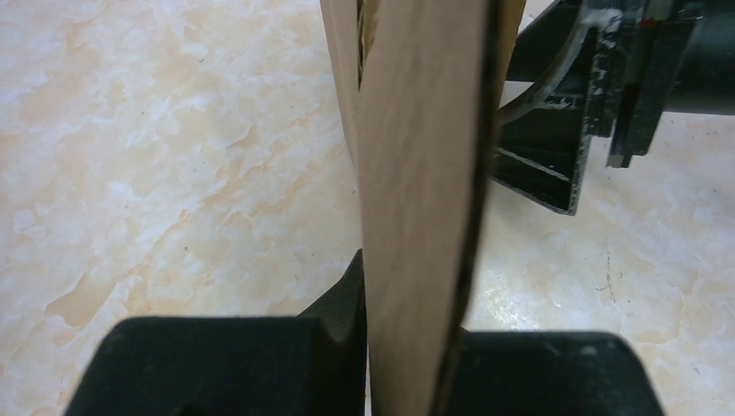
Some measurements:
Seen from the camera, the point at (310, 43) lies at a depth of 316 mm.
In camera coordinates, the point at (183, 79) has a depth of 303 mm.
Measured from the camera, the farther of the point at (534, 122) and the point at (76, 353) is the point at (76, 353).
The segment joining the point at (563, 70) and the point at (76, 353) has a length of 295 mm.
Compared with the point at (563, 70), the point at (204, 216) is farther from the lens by 116 mm.
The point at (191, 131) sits 282 mm from the camera.
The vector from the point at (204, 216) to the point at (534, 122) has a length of 211 mm.
